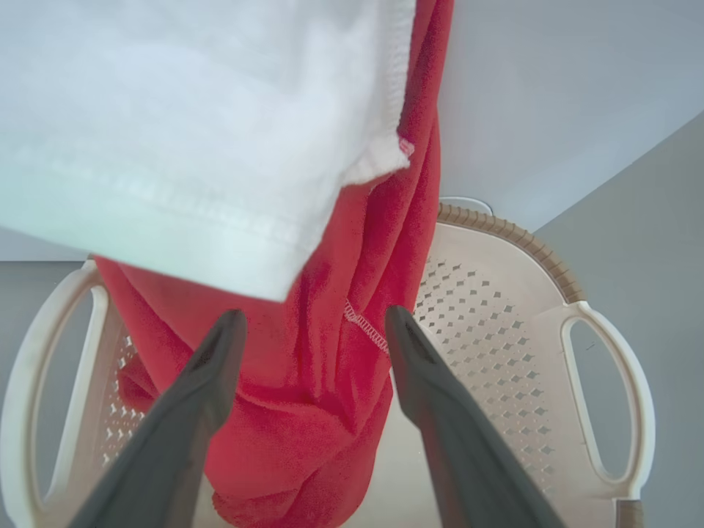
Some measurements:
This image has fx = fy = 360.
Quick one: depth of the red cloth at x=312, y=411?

21.2 centimeters

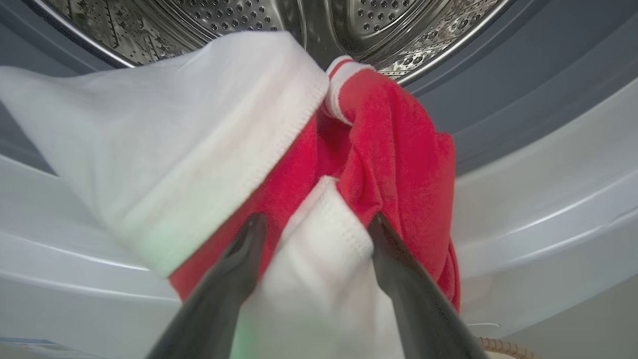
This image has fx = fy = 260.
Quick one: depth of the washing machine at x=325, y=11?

36.8 centimeters

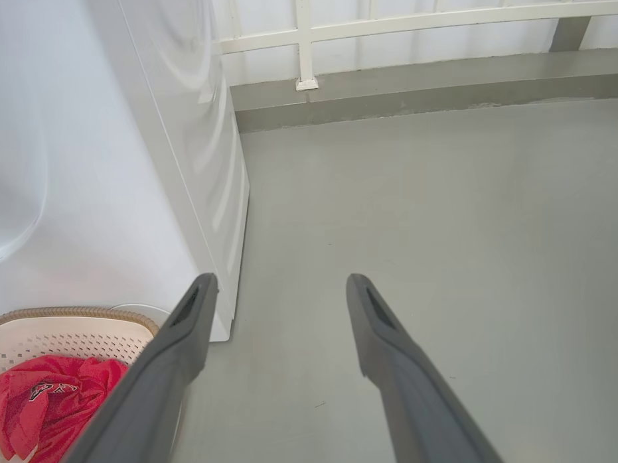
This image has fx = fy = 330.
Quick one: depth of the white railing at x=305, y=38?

98.9 centimeters

